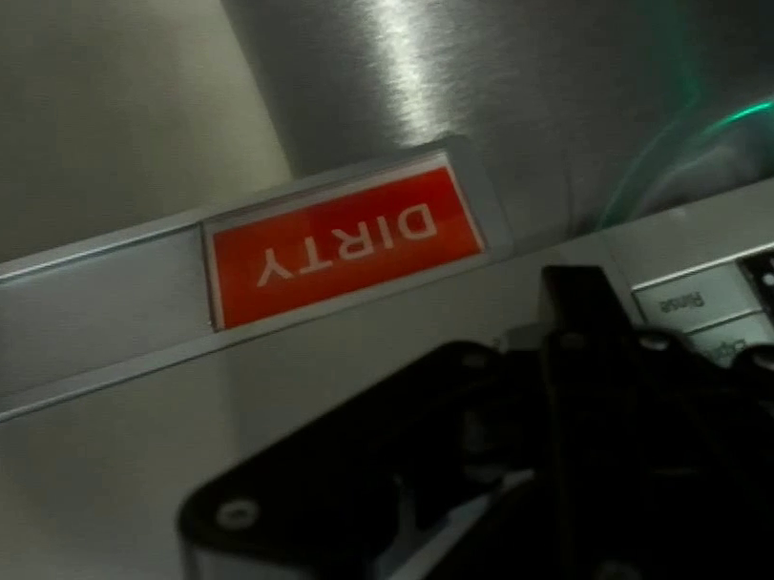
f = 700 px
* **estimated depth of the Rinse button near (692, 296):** 18 cm.
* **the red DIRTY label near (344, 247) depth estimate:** 20 cm.
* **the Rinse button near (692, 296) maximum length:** 3 cm.
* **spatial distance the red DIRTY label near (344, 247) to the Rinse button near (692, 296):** 10 cm.
